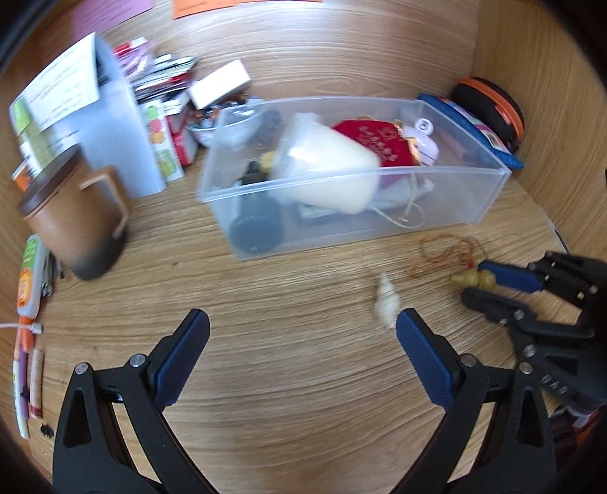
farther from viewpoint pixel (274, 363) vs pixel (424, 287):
pixel (424, 287)
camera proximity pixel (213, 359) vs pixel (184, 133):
pixel (213, 359)
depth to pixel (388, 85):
12 inches
